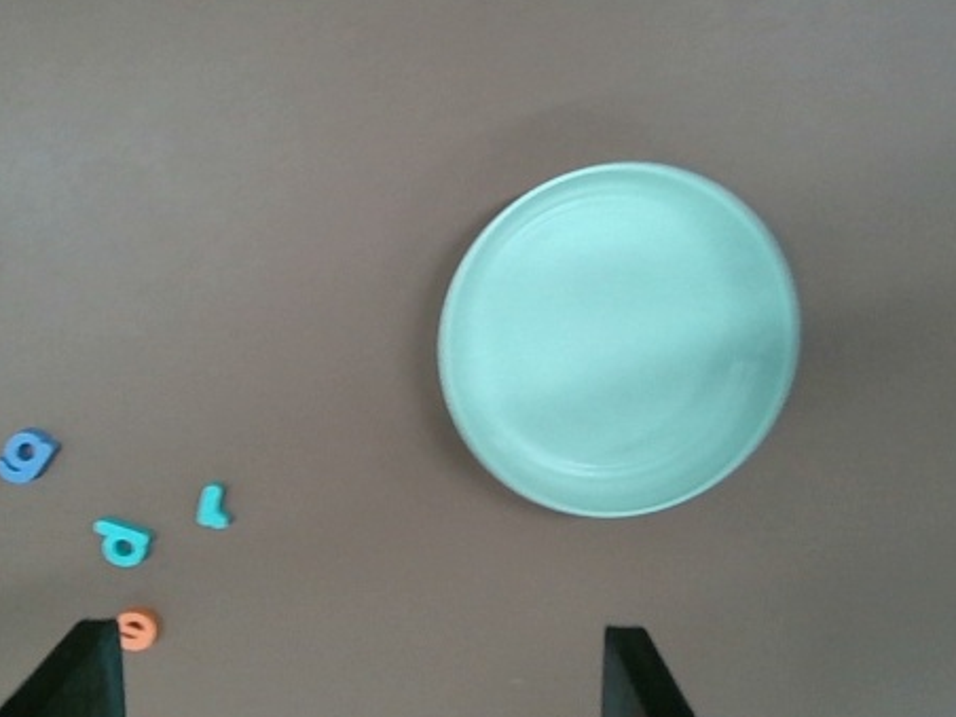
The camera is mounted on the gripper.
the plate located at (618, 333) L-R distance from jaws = right 12.6 cm
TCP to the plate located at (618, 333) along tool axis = 31.2 cm
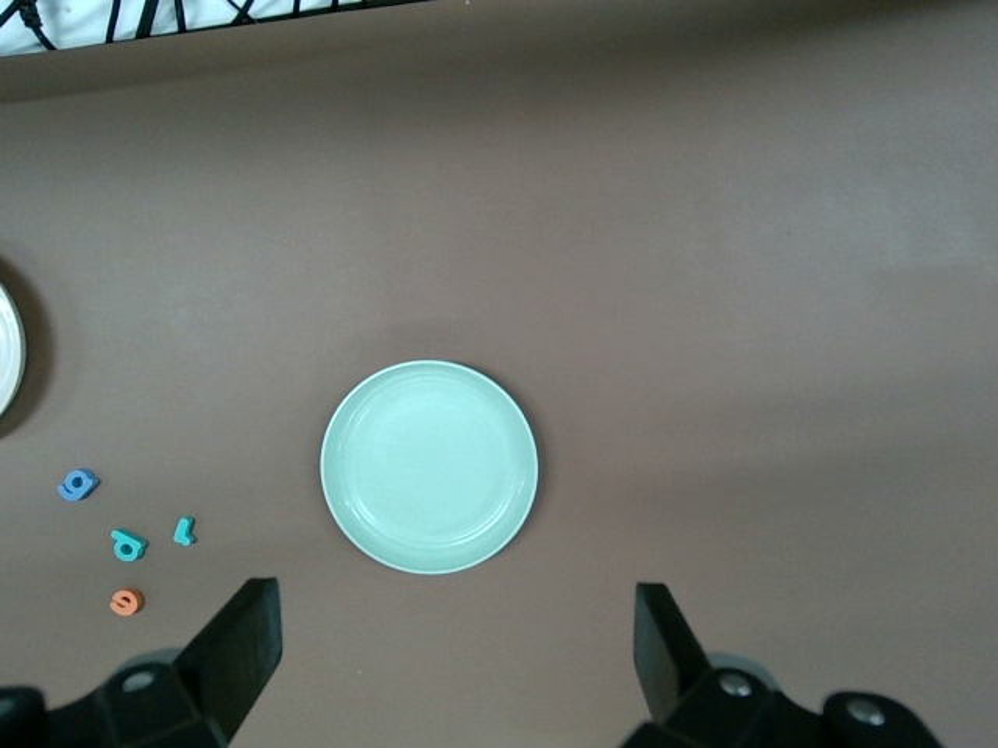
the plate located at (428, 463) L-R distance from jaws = left 5.6 cm
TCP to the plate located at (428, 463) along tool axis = 40.3 cm
